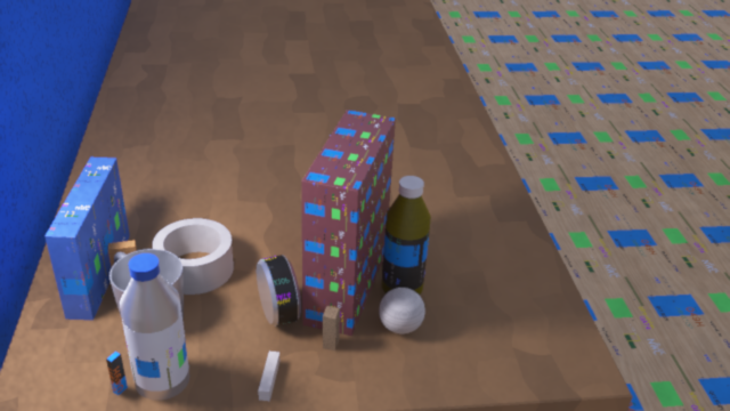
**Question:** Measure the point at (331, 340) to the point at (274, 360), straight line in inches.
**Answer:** 2.9 in

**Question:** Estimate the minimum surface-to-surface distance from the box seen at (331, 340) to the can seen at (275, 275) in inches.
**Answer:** 1.3 in

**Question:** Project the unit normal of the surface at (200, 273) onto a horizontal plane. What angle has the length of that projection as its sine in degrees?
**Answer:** 90°

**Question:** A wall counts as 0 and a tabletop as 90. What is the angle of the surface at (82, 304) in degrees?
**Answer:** 0°

